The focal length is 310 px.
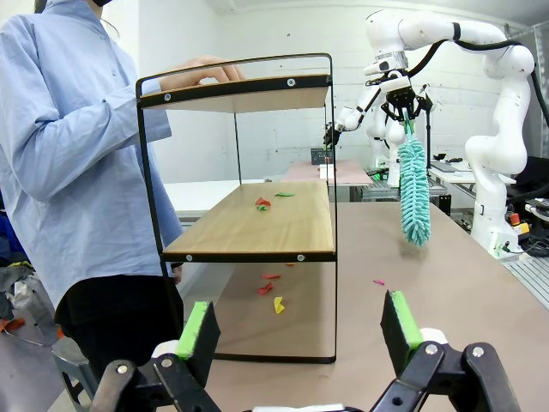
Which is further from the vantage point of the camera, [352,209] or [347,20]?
[347,20]

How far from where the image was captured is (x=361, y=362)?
36.2cm

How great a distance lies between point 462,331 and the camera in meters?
0.385

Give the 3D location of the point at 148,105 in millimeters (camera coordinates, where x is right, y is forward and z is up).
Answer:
(-139, 291, 123)

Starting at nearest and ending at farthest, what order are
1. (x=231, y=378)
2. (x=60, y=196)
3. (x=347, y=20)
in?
(x=231, y=378)
(x=60, y=196)
(x=347, y=20)

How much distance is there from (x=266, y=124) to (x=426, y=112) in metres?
1.871

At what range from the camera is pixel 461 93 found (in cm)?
308.1

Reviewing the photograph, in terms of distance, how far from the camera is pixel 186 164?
245.3 cm

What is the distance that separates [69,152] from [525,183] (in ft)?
9.643

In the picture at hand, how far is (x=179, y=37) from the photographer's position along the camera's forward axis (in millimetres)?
2164

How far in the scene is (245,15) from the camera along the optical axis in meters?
3.075

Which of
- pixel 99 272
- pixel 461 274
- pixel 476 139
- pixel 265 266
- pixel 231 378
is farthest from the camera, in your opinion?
pixel 476 139

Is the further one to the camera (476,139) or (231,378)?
(476,139)

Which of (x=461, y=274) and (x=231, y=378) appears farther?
(x=461, y=274)

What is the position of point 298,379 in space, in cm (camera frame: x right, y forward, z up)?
(2.1, 34.4, -19.2)

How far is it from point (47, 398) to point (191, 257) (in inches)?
60.09

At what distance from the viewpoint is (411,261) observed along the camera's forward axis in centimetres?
62.7

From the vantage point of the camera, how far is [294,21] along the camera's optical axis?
3.079 m

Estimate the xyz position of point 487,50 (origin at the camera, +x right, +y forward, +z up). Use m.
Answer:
(0.539, 0.591, 0.448)

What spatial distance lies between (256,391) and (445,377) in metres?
0.297

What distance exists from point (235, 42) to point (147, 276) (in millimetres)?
3453

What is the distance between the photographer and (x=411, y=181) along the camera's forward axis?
651mm

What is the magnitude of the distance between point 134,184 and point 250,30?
3.407 m
